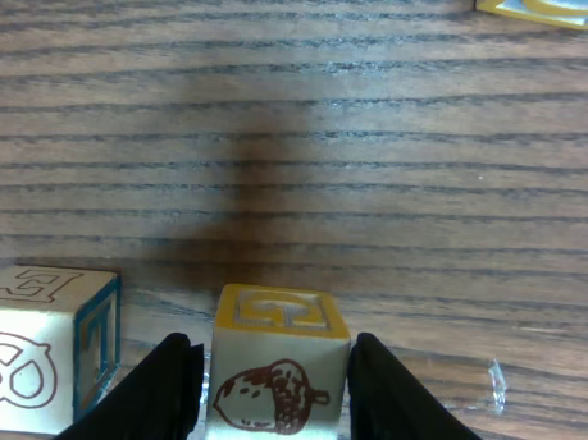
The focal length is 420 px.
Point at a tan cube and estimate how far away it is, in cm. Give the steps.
Pixel: (281, 343)
Edge pixels: (212, 361), (345, 372)
Apparent size = √((345 − 212)² + (372 − 361)²) = 133 px
Physical size ≈ 2.7 cm
Distance from the camera = focal length × physical size ÷ apparent size = 420 × 2.7 ÷ 133 = 8.5 cm
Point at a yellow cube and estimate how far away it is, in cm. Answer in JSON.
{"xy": [580, 4], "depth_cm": 9.2}
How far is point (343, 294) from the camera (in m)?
0.118
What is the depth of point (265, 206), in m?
0.114
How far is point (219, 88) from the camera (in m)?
0.109
